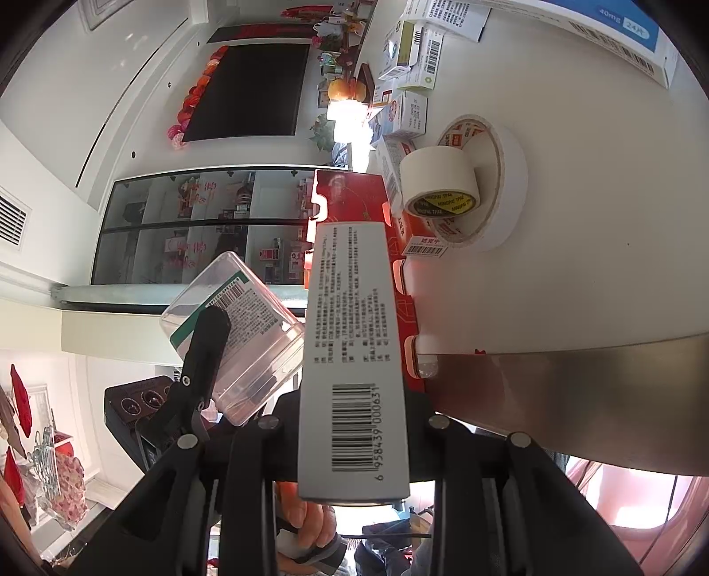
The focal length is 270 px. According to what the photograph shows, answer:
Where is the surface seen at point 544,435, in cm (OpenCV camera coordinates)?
(9.4, 6.8, 9.7)

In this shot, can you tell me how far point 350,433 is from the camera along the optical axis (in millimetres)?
70

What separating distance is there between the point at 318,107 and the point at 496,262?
288.9cm

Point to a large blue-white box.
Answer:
[597, 31]

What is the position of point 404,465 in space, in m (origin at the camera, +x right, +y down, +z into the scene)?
(0.014, 0.045, 0.062)

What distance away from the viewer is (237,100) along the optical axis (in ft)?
6.518

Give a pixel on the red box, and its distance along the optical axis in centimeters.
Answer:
[355, 200], 29.6 centimeters

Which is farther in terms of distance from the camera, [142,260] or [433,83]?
[142,260]

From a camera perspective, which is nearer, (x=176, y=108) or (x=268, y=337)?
(x=268, y=337)

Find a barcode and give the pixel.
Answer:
(353, 428)

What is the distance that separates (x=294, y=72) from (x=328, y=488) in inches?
134.15

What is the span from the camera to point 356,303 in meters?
0.097

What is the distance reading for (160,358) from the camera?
116.7cm

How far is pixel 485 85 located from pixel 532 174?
81mm

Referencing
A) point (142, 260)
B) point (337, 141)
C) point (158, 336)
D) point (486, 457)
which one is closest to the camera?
point (486, 457)

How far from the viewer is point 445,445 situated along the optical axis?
2.65 inches

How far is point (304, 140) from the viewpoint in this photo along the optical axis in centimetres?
214.5

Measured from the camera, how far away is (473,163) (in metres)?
0.151

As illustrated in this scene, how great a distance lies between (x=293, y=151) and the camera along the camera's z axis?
209.8 centimetres

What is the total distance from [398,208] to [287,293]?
1.203 meters
